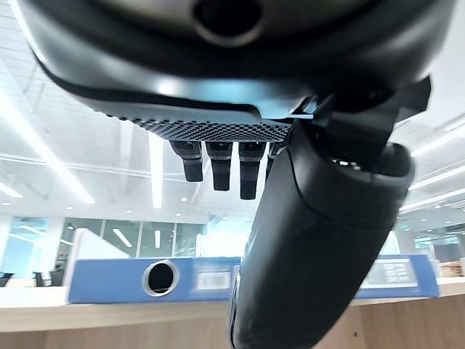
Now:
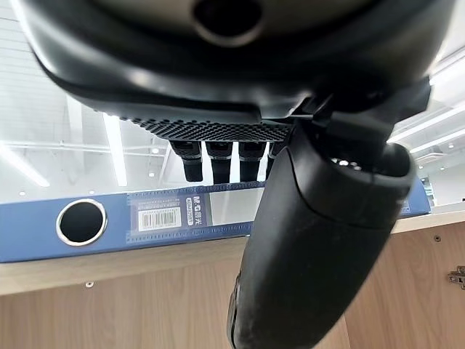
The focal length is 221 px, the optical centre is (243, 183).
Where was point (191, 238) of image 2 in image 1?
hidden
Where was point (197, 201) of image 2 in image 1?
hidden
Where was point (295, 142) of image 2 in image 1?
on the gripper
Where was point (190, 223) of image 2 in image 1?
hidden
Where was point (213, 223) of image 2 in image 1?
hidden
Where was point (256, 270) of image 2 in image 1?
on the gripper
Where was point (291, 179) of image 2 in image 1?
on the gripper
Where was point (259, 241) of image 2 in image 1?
on the gripper
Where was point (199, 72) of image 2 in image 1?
on the gripper
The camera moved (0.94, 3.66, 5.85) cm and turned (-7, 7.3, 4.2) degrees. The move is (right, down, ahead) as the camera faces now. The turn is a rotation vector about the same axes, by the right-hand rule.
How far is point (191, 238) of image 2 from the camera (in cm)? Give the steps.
In image 1: hidden, so can't triangulate
Depth by eye ~ 14.3 cm
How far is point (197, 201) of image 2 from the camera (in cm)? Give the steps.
In image 1: hidden, so can't triangulate
Depth by eye ~ 14.0 cm
